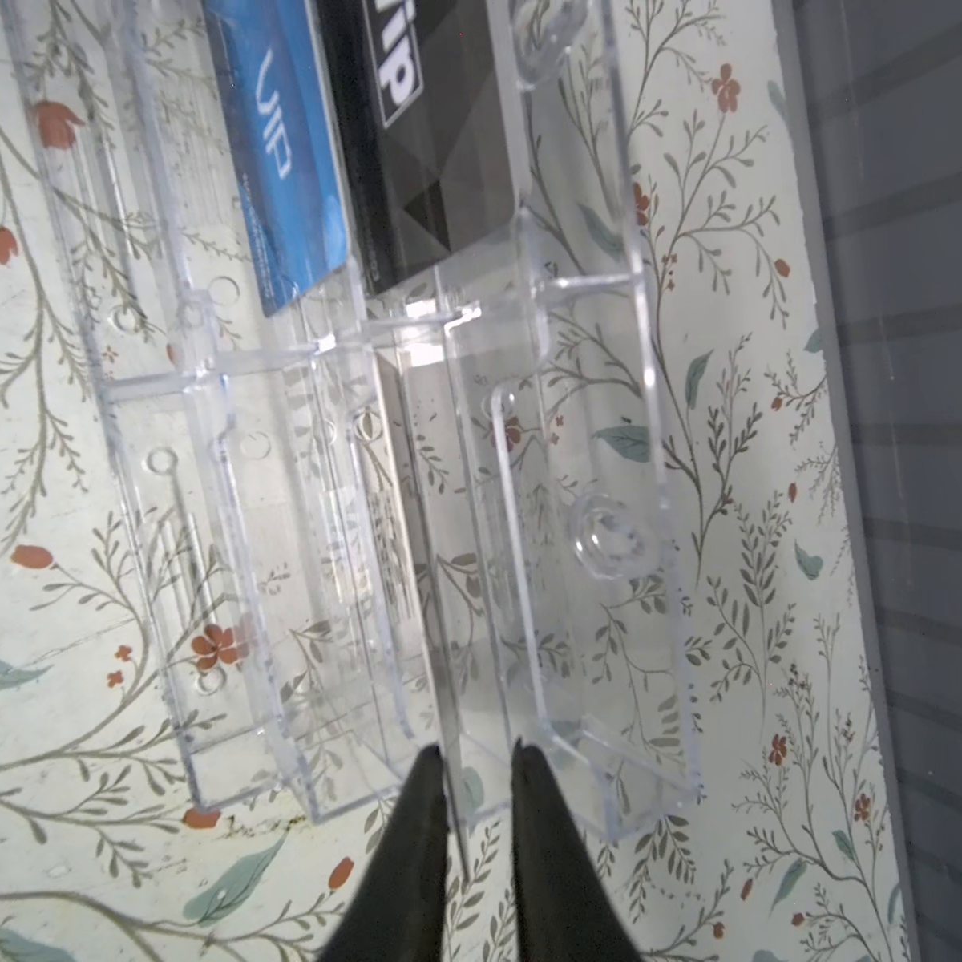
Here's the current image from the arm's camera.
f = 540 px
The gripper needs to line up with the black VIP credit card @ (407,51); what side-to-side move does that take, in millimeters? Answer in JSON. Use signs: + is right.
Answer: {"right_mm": -15}
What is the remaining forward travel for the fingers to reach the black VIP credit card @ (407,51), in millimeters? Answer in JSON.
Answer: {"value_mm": 53}
